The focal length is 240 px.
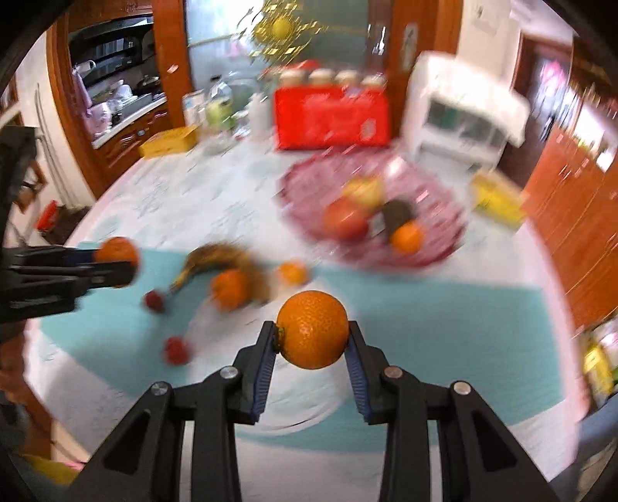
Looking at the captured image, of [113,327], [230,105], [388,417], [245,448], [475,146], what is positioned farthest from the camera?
[230,105]

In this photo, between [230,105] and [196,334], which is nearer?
[196,334]

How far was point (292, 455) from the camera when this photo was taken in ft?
0.599

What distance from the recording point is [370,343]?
25.9 cm

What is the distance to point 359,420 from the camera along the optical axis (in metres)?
0.206

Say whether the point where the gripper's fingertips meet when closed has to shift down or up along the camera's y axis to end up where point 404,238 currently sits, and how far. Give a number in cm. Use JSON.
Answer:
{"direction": "up", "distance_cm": 7.1}

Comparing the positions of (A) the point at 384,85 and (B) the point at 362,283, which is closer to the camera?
(B) the point at 362,283

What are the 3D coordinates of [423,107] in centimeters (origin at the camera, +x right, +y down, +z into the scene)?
(24.7, -34.3, 38.2)

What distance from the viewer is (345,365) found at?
24.4cm

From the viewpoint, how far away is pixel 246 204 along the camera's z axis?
402 mm

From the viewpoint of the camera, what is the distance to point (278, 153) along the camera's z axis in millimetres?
518

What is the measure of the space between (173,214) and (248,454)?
1.336 ft

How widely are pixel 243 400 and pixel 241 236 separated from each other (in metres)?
0.312

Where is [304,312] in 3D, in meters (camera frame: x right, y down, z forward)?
(-0.002, 0.021, 0.103)

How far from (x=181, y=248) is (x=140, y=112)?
5.167 ft

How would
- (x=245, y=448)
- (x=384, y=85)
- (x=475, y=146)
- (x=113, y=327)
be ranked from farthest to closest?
1. (x=384, y=85)
2. (x=475, y=146)
3. (x=113, y=327)
4. (x=245, y=448)

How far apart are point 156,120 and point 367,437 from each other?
204.3 centimetres

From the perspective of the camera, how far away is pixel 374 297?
0.295 m

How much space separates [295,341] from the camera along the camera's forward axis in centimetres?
10.0

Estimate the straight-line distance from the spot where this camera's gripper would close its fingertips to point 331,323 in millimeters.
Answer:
33

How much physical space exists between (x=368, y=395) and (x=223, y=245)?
0.281 metres

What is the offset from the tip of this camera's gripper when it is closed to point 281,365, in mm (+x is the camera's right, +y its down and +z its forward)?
(-32, 73, 113)

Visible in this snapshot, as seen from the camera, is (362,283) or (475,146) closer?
(362,283)

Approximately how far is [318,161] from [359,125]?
21.1 centimetres

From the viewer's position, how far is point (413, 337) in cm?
26.2

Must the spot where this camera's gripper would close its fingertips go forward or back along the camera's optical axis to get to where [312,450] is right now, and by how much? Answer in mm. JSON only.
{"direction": "forward", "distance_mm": 57}

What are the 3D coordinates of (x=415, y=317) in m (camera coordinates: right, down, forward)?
(0.136, 0.067, 0.278)
